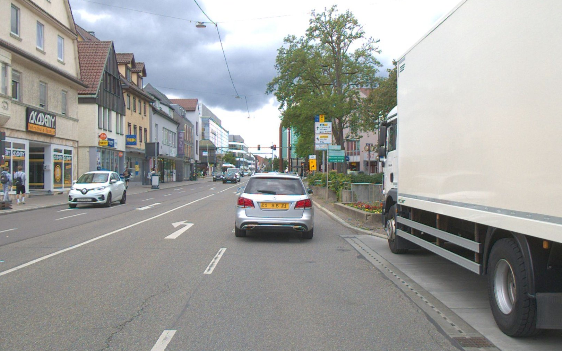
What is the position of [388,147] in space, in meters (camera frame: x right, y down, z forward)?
(2.28, -0.57, 11.93)

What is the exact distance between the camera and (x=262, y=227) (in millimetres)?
11843

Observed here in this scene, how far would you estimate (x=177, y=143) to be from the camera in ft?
260

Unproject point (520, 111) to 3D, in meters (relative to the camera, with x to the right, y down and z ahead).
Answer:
(2.21, -0.56, 5.13)

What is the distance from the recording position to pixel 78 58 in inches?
1482

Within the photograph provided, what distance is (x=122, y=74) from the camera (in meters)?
52.8

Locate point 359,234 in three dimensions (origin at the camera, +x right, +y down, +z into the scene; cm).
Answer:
(200, 144, 1427)

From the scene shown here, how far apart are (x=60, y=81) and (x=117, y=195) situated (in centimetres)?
1287

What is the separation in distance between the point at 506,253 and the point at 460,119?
1737mm

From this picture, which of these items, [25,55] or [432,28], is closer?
[432,28]

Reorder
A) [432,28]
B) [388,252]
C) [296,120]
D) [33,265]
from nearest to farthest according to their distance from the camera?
[432,28] → [33,265] → [388,252] → [296,120]

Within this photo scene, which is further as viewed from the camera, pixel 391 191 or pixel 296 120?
pixel 296 120

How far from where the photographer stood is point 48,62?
33.1 meters

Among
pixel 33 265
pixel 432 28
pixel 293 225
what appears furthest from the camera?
pixel 293 225

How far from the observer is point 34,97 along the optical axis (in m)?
31.0

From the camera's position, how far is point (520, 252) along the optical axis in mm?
5239

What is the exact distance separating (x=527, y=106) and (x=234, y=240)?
27.3 ft

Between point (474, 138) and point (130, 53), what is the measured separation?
51454mm

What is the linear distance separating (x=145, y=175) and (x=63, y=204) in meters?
34.2

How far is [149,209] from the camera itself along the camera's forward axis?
22.0m

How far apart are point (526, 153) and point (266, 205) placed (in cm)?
746

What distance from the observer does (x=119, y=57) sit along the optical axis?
5365cm

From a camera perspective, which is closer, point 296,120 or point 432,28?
point 432,28
